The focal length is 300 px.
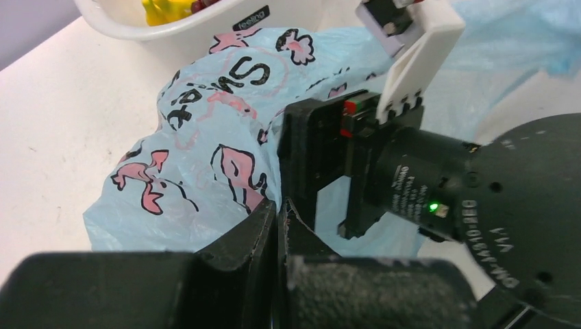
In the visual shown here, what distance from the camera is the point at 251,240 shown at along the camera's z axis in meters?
0.087

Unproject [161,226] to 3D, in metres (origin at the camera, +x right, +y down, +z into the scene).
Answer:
(-0.095, 0.043, 0.219)

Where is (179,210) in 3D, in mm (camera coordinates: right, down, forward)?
(-79, 31, 216)

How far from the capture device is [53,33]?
0.516 meters

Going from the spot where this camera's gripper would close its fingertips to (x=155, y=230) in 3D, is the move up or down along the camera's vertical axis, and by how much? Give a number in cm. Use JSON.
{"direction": "down", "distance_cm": 3.0}

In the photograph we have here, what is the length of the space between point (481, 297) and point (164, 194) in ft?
1.005

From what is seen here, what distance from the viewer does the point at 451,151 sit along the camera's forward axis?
0.157 meters

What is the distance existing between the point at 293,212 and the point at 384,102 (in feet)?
0.279

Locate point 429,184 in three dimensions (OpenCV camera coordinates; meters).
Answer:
(0.075, 0.009, 0.158)

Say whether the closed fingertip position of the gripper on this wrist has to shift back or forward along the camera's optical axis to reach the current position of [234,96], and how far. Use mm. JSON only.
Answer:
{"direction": "forward", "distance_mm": 81}

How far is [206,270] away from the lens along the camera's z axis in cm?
4.0

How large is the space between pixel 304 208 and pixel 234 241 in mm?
88

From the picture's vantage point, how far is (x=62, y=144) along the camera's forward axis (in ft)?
1.414

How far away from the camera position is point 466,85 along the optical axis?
353mm

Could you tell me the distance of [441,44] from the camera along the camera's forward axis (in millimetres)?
152

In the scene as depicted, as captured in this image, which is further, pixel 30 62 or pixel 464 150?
pixel 30 62

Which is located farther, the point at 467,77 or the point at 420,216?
the point at 467,77

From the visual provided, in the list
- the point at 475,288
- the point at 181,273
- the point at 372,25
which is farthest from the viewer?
the point at 475,288

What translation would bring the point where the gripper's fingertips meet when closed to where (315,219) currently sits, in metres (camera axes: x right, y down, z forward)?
(0.022, 0.015, 0.038)

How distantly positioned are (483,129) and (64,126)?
1.871 feet

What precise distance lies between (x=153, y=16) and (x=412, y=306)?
48.5 centimetres

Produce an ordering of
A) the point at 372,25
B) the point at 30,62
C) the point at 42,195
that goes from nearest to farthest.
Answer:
the point at 372,25 < the point at 42,195 < the point at 30,62

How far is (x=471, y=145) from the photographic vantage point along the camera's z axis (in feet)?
0.516

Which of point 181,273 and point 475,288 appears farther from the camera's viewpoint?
point 475,288

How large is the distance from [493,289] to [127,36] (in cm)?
42.3

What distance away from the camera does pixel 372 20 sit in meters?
0.154

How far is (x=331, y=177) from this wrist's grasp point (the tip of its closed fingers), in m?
0.041
